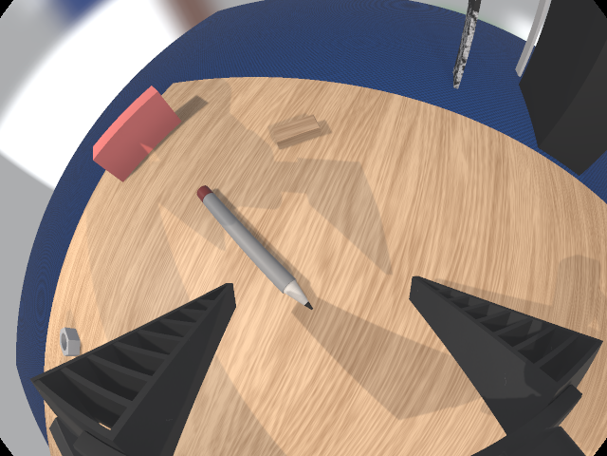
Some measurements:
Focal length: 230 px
Out of the block at (296, 131) and the marker at (252, 247), which is closer in? Return JSON.
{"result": "marker"}
Out of the spot at (498, 218) and the spot at (139, 305), which is closer in? Return JSON.
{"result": "spot at (498, 218)"}
In this image, is the spot at (312, 137) over 0.077 meters away from the camera? Return JSON.
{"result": true}
Need the farther of the spot at (522, 213) and the nut at (72, 341) from the camera. Return JSON.
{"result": "nut at (72, 341)"}
Determine the distance from the marker at (252, 247) to the nut at (72, 341). Measure in m. Return JSON.
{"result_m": 0.253}
Let me know the depth of the spot at (479, 206). Measure in m. Return JSON.
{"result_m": 0.127}
